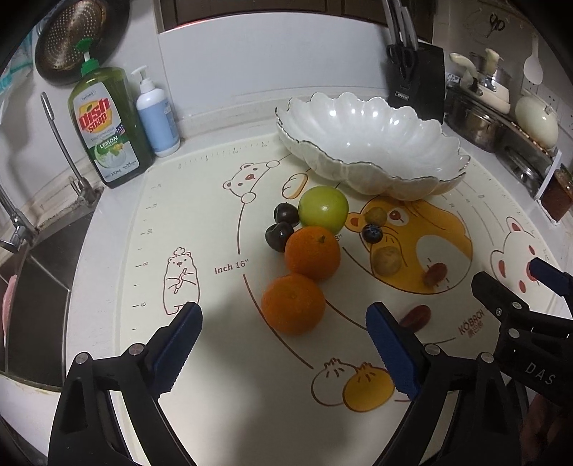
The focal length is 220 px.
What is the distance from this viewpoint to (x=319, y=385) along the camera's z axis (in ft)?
0.45

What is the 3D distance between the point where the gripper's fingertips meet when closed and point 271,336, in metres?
0.05

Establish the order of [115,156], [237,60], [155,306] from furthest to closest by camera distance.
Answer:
[237,60], [115,156], [155,306]

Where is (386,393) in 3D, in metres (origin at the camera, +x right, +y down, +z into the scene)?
(0.080, 0.116, 0.127)

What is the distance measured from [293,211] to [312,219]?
27 mm

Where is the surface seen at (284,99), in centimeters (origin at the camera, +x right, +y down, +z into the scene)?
(0.1, -31.0, 40.1)

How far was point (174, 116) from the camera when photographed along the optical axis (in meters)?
0.36

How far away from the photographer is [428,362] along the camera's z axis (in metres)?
0.06

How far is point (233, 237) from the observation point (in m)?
0.23

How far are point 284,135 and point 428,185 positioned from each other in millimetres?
167

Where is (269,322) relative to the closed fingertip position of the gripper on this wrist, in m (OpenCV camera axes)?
(-0.010, 0.022, 0.022)

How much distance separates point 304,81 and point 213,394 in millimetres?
548

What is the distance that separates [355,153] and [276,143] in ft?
0.43

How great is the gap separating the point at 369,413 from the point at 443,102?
653 millimetres

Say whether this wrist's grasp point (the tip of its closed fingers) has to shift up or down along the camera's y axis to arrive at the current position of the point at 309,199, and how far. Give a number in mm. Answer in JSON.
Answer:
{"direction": "up", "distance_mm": 75}

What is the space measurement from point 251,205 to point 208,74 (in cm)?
31.4

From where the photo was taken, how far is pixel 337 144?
325 millimetres

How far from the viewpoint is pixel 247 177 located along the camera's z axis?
0.950 feet

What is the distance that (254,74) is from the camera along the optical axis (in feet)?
1.15

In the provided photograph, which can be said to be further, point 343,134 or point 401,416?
point 343,134

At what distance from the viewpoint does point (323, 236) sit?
0.553ft

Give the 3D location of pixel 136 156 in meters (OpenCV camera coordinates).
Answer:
(-0.259, -0.153, 0.302)

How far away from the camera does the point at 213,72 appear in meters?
0.32

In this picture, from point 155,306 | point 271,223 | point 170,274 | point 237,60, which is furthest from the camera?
point 237,60

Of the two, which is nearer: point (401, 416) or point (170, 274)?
point (401, 416)

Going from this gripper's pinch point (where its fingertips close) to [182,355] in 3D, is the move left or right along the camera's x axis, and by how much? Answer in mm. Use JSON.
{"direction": "left", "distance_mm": 45}
